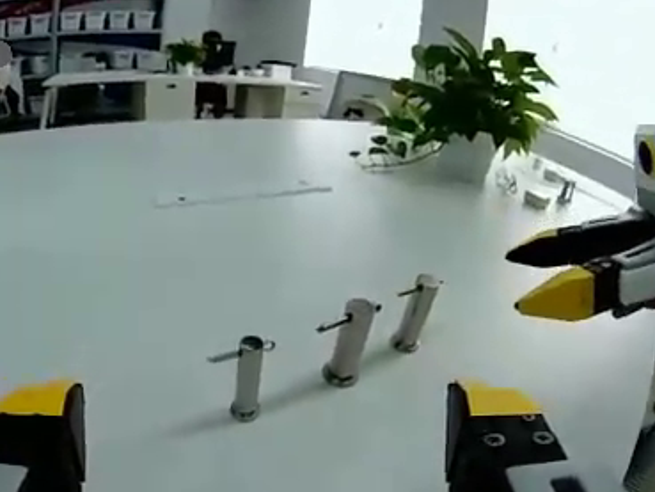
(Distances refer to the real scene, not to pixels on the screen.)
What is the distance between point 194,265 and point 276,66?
3997 millimetres

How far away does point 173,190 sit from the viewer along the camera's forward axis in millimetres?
517

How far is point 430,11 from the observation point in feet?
8.55

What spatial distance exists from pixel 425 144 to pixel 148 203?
1.991 feet

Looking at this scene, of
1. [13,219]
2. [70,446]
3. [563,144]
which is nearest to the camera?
[70,446]

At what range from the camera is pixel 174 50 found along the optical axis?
9.629 feet

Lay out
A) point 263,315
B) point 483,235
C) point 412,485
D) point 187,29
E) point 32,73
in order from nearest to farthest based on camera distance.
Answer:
point 412,485 → point 263,315 → point 483,235 → point 32,73 → point 187,29

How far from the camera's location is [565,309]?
0.20 metres

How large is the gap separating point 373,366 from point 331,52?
4274 mm

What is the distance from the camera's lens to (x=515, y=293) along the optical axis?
425 mm

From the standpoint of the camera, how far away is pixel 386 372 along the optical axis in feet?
0.92

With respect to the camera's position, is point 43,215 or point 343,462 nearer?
point 343,462

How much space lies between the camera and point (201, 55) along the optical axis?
2999 millimetres

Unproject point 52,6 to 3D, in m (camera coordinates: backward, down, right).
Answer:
(-3.211, -3.222, -3.511)

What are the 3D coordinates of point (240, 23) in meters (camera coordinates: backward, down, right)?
(-5.033, -3.480, -1.238)

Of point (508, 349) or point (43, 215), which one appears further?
point (43, 215)

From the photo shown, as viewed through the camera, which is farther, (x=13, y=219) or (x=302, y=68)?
(x=302, y=68)

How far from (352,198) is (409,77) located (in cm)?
293.6

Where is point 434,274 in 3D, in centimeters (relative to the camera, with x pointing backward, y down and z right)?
(-43.2, 3.4, 12.7)

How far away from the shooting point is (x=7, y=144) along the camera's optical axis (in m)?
0.60

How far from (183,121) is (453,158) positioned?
741 millimetres

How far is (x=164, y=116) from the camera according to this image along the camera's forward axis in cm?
263.9

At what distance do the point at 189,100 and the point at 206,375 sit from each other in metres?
2.93
